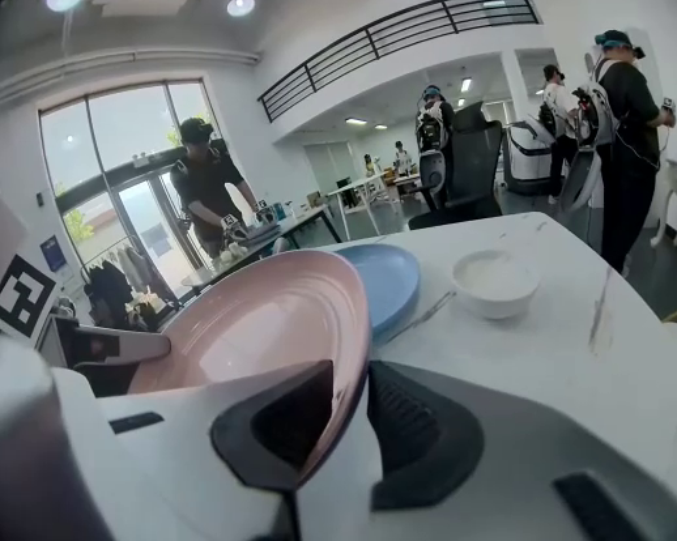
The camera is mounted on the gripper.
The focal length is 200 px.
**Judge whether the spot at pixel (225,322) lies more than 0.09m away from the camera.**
yes

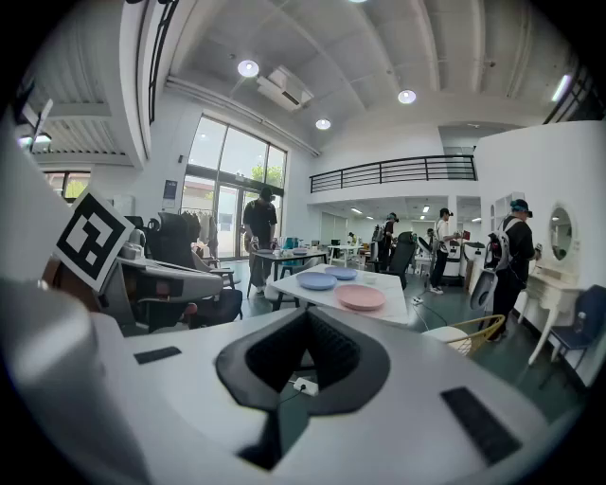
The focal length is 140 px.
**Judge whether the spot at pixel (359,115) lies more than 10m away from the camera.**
no

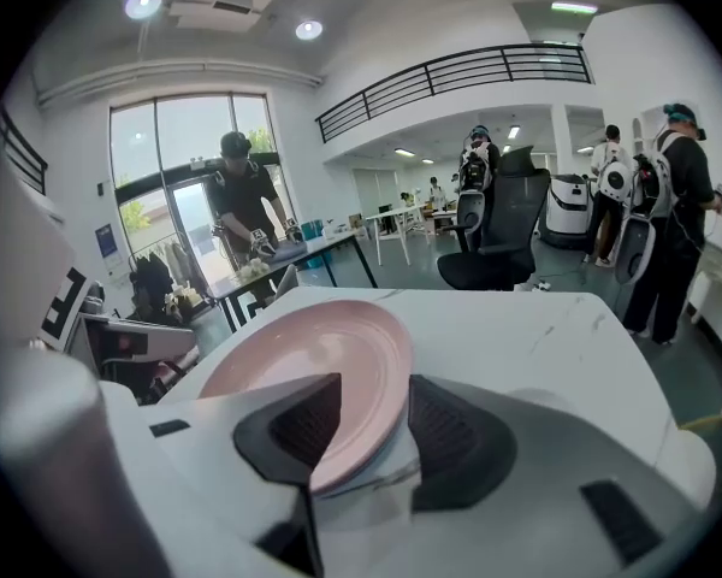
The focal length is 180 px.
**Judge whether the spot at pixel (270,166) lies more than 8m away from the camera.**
no

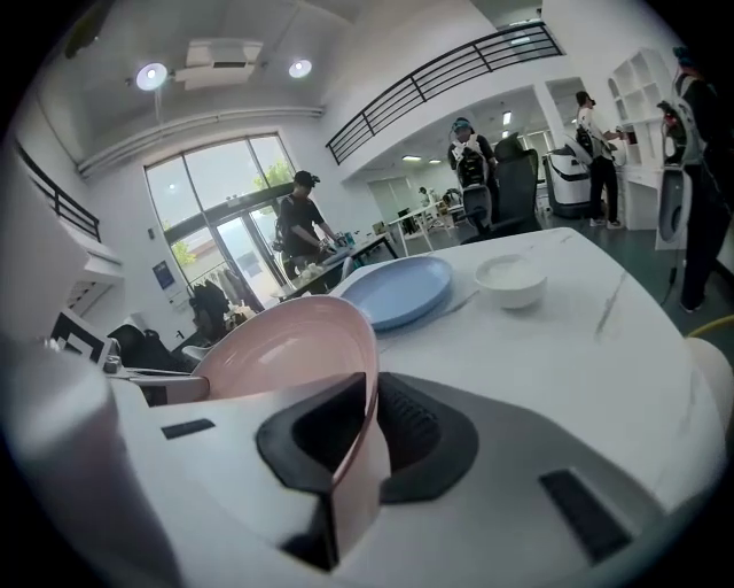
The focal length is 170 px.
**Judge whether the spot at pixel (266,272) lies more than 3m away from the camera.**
yes

